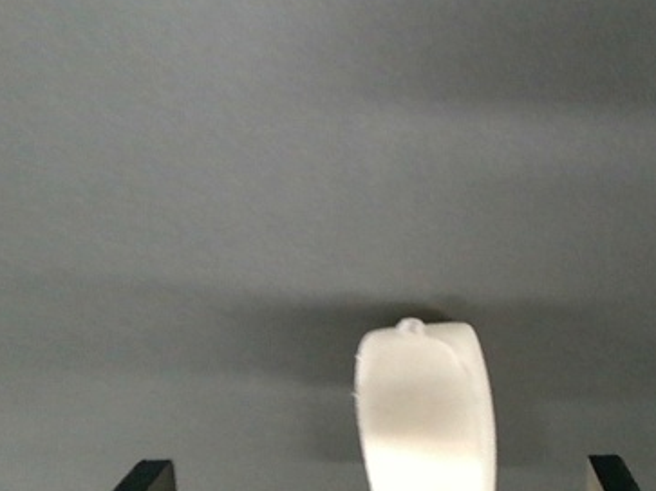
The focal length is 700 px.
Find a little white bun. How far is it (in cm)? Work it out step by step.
Pixel: (425, 434)
Endpoints: (360, 438), (494, 421)
Size in the image = √((494 − 360)² + (438 − 421)²) = 135 px
Real size ≈ 3.9 cm
Distance = focal length × real size / size in the image = 700 × 3.9 / 135 = 20.2 cm
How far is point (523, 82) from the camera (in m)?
0.182
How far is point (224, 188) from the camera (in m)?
0.201
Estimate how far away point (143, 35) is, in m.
0.183
